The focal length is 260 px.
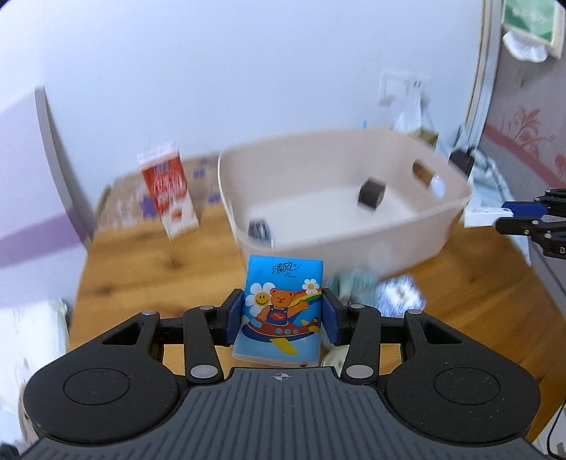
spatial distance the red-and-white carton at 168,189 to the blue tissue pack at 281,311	0.266 meters
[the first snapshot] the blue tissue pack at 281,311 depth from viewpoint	0.131 meters
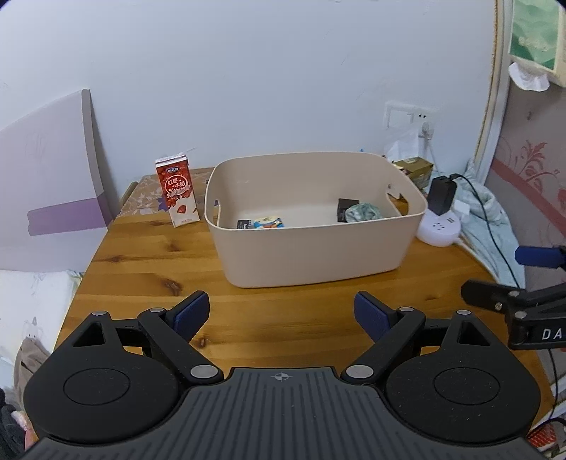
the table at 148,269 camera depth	0.382 meters
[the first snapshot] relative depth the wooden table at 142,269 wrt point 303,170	-0.055 meters
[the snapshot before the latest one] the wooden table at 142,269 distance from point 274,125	0.409 meters
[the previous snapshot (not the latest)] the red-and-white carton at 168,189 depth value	0.327 meters
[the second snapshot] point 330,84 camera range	0.550 meters
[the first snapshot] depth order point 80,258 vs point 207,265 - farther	point 80,258
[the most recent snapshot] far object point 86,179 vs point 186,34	point 86,179
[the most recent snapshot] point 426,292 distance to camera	0.339 meters
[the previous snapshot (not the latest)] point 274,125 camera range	0.555 meters
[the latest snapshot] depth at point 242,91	0.546 meters
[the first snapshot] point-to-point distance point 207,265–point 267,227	0.095 meters
